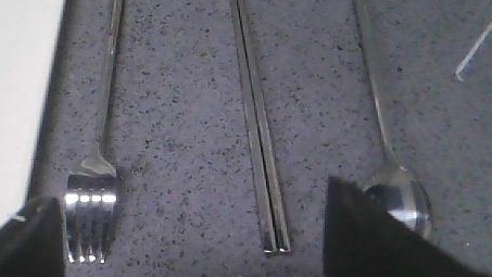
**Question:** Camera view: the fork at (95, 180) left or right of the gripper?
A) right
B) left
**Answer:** B)

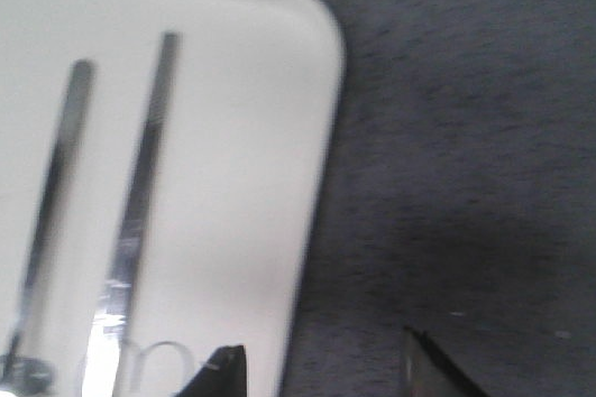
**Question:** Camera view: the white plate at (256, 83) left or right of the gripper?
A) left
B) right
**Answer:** A)

